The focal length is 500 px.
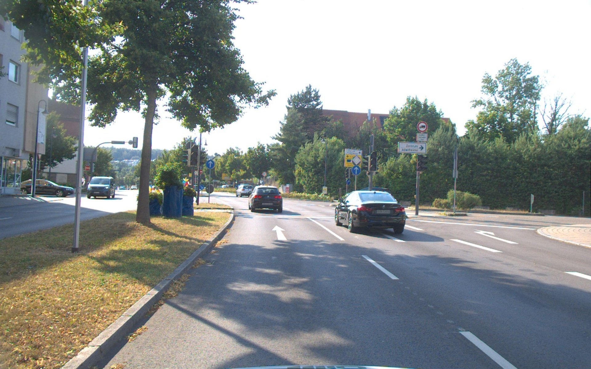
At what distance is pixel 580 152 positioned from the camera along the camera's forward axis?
132 feet

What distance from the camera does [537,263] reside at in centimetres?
1042

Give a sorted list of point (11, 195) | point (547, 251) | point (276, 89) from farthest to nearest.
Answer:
point (11, 195), point (276, 89), point (547, 251)

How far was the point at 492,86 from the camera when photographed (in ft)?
227

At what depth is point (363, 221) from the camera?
51.7ft

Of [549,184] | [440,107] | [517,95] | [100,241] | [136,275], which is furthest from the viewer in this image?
[440,107]

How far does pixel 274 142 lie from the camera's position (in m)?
72.2

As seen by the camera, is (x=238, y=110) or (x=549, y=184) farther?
(x=549, y=184)

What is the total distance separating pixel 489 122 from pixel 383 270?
202 feet

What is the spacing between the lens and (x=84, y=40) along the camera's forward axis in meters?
7.07

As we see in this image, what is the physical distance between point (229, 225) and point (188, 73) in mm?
5603

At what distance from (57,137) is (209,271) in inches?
2160

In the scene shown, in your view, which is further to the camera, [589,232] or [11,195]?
[11,195]

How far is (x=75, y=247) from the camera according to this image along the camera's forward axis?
10298 mm

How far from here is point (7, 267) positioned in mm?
8166

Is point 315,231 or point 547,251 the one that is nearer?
point 547,251

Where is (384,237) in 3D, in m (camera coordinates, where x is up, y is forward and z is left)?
(-1.64, 15.18, -2.57)

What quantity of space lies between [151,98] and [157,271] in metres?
9.03

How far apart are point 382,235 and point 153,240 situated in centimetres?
713

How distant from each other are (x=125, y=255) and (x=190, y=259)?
148 centimetres

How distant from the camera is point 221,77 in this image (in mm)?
14339

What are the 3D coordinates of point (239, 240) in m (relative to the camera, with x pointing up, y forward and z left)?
(-1.54, 13.66, 1.68)

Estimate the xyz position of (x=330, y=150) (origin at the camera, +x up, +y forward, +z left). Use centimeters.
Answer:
(328, 5553, -333)
